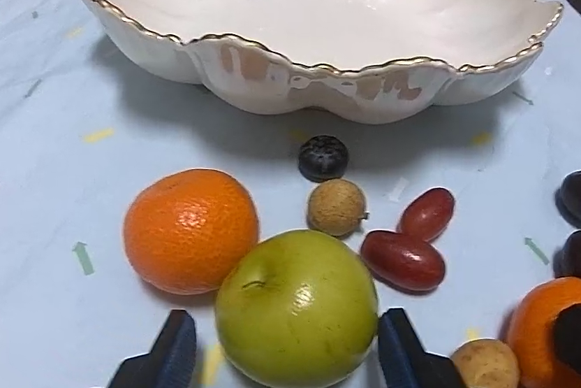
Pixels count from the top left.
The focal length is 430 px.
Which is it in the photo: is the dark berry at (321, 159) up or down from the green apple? up
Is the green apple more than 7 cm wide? No
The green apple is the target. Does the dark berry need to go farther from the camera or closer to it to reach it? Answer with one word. closer
